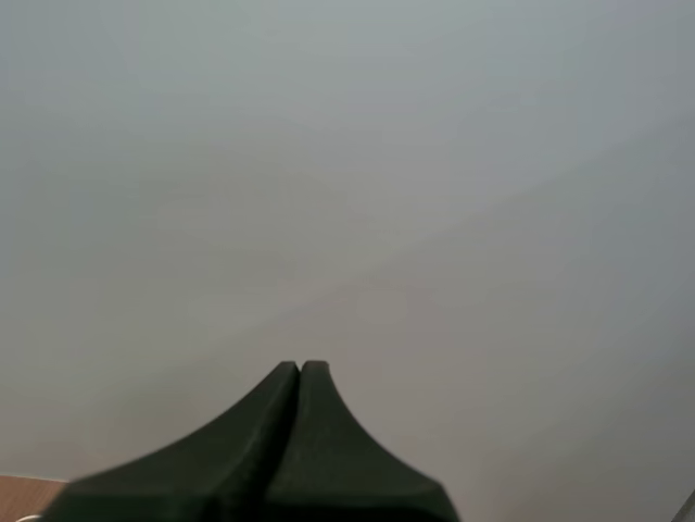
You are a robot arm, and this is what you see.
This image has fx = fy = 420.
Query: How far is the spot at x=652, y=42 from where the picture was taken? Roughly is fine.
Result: The camera is 29 centimetres from the spot at x=652, y=42.
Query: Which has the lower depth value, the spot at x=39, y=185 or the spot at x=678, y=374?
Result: The nearer one is the spot at x=39, y=185.
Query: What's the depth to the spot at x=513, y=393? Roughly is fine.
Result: Looks like 42 centimetres.
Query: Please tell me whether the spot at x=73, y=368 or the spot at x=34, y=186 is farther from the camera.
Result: The more distant is the spot at x=73, y=368.
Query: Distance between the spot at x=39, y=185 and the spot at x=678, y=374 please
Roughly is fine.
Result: Somewhere around 60 centimetres.
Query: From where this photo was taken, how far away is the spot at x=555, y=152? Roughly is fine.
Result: I'd estimate 32 centimetres.
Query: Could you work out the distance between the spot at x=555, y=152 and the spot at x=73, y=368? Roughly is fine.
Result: Somewhere around 49 centimetres.
